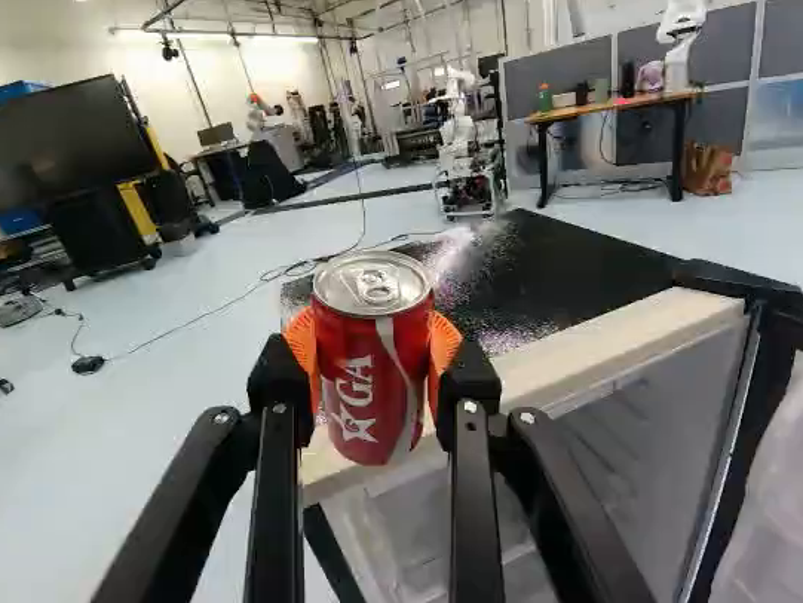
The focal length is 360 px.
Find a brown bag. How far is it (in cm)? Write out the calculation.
Pixel: (707, 170)
Edges: (705, 196), (709, 142)
Apparent size = √((709 − 705)² + (196 − 142)²) = 54 px
Real size ≈ 35.7 cm
Depth = focal length × real size ÷ apparent size = 360 × 35.7 ÷ 54 = 238.0 cm
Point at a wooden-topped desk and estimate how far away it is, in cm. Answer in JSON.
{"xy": [609, 109], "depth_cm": 243.1}
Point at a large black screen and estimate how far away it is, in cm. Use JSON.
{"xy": [49, 155], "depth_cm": 301.0}
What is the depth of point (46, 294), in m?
3.844
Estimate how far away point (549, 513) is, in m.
0.100
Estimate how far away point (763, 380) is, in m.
0.330
